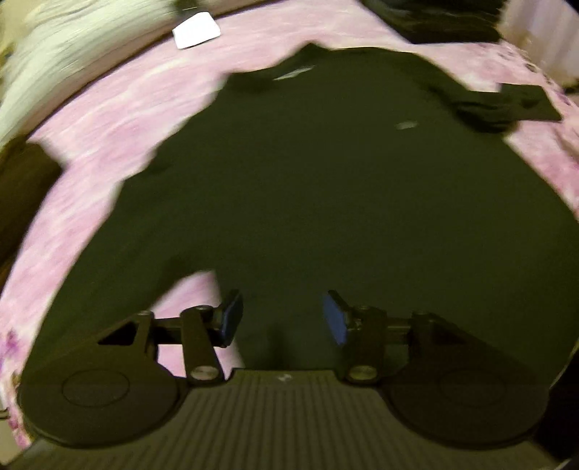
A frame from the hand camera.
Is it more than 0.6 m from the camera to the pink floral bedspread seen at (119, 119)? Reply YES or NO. NO
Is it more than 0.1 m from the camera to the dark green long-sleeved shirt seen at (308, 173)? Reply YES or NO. YES
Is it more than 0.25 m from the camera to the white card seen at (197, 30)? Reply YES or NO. YES
